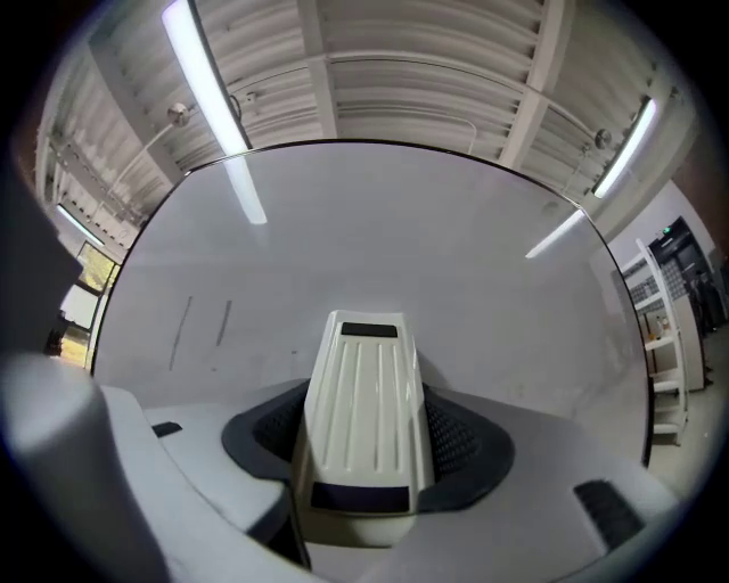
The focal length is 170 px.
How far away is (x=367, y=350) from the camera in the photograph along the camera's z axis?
93 mm

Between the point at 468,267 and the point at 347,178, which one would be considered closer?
the point at 468,267

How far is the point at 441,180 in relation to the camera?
21.9 centimetres

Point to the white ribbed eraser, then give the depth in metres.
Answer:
(362, 399), 0.074 metres

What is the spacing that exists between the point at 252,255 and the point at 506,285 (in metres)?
0.257

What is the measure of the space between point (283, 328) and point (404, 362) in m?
0.092

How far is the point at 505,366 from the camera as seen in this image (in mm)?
113

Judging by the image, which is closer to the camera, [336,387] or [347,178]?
[336,387]

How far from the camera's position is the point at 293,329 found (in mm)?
123

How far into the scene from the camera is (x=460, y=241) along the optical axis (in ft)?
0.545

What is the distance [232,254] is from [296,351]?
12.7 centimetres

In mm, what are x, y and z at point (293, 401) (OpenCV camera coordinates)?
(-35, 53, 71)

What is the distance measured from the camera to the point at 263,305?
0.131m

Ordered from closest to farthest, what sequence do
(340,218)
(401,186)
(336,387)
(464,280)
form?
(336,387), (464,280), (340,218), (401,186)

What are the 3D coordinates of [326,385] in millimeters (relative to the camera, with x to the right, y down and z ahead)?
(-20, 47, 79)

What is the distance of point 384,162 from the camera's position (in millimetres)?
233

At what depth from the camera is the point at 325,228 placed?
167 mm

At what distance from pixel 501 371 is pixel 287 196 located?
29.2 cm
